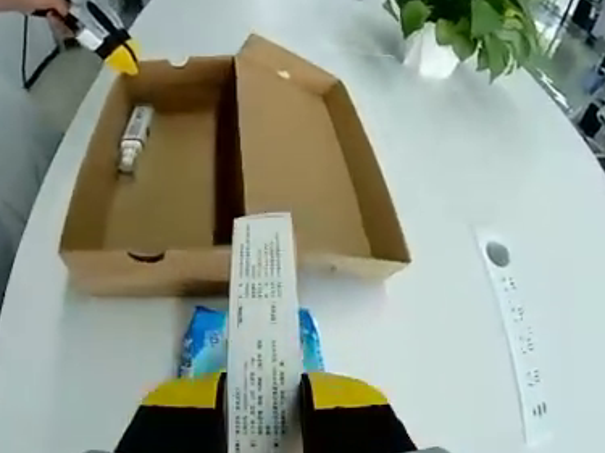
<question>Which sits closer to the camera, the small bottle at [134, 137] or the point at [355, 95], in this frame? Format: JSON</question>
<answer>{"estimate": "small bottle at [134, 137]"}</answer>
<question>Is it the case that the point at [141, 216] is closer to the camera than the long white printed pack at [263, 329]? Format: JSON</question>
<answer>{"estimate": false}</answer>
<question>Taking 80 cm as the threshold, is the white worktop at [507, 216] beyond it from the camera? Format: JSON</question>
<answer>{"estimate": false}</answer>
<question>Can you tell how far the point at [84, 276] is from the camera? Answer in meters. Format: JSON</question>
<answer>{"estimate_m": 0.247}</answer>
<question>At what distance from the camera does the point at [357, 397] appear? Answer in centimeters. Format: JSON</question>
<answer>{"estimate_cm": 9.3}</answer>
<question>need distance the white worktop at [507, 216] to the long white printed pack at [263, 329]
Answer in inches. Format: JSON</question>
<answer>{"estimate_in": 18.0}</answer>
